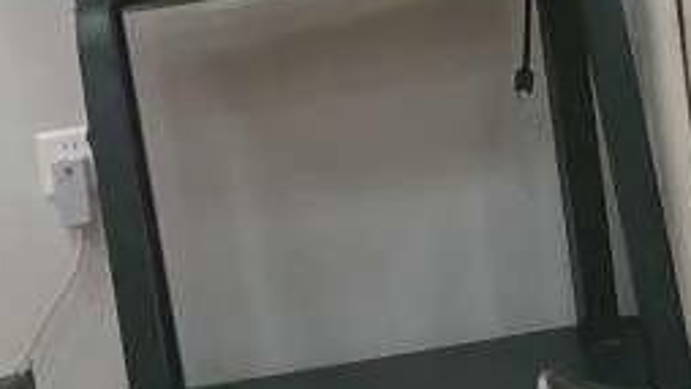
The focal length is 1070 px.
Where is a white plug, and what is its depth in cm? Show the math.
Pixel: (66, 156)
Edges: (60, 132), (75, 226)
Size in the image = √((75 - 60)² + (226 - 132)²) = 95 px
Real size ≈ 12.2 cm
Depth = focal length × real size / size in the image = 1070 × 12.2 / 95 = 137.4 cm
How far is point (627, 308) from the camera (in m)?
1.32
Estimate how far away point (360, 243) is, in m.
1.38
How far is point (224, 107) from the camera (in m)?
1.36
